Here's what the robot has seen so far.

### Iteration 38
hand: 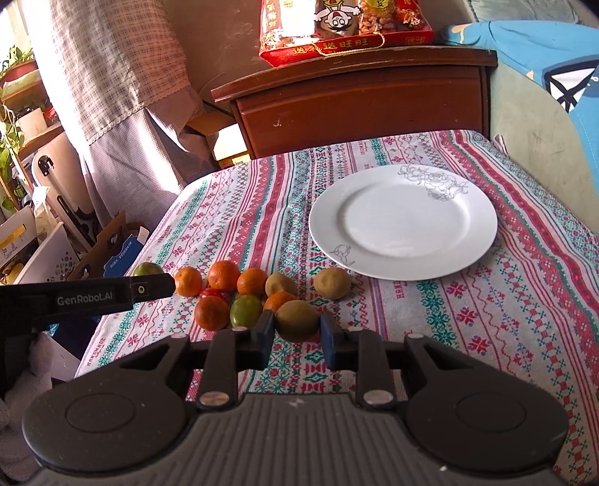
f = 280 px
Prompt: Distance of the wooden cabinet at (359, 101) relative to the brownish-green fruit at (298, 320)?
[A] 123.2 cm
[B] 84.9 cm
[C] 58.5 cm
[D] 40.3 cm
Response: [D]

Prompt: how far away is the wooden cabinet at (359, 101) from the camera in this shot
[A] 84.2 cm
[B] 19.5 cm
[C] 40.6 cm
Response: [C]


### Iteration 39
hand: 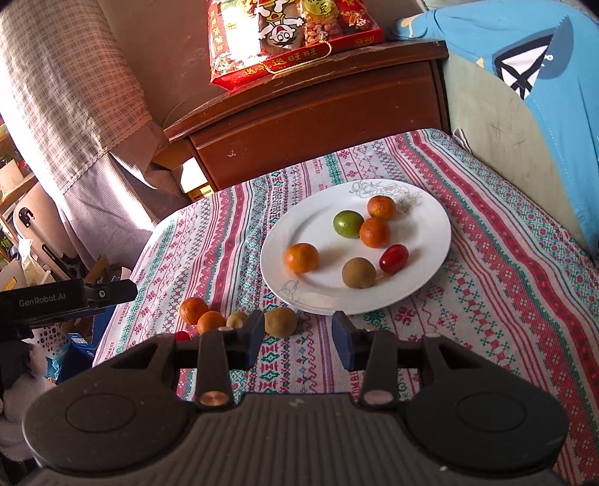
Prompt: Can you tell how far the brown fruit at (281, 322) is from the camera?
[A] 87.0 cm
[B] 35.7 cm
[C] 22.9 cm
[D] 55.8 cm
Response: [C]


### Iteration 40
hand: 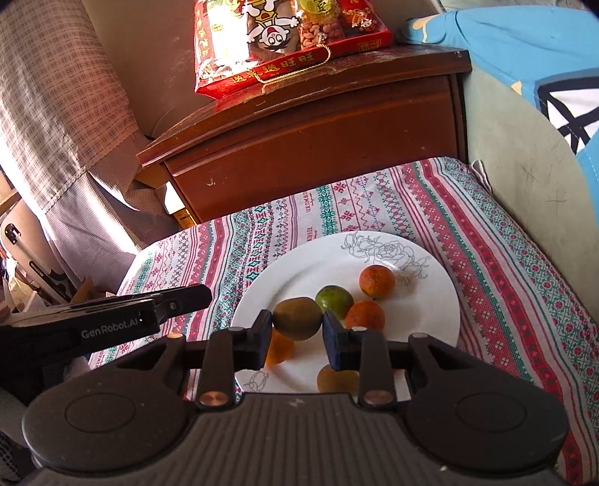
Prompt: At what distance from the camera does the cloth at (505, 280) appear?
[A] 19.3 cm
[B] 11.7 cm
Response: [A]

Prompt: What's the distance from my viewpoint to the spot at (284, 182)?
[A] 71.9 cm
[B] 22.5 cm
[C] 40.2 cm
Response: [C]

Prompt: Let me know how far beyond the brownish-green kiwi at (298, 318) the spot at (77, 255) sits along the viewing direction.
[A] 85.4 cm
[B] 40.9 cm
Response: [B]


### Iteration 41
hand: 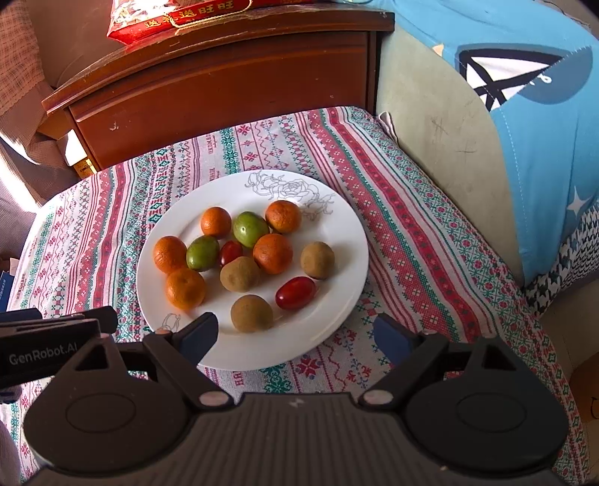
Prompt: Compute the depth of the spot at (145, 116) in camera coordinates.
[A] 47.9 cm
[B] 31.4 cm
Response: [B]

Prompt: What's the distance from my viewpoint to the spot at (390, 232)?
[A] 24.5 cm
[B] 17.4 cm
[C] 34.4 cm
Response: [A]

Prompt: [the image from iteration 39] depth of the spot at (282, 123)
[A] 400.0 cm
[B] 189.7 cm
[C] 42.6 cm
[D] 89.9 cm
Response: [C]

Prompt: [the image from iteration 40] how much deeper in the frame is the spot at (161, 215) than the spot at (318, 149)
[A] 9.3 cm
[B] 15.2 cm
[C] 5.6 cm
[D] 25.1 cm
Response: [D]

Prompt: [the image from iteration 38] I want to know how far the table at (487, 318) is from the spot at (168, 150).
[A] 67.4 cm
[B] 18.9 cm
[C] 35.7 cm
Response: [A]

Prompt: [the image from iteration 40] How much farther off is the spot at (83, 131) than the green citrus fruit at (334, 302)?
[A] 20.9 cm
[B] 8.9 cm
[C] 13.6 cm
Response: [A]

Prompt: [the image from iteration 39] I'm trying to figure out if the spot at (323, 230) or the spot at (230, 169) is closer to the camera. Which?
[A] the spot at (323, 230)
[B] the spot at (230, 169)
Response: [A]

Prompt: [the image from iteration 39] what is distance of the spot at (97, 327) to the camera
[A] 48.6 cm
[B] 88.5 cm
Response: [A]

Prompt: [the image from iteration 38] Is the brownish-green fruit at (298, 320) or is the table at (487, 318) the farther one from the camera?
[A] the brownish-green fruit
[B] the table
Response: [B]

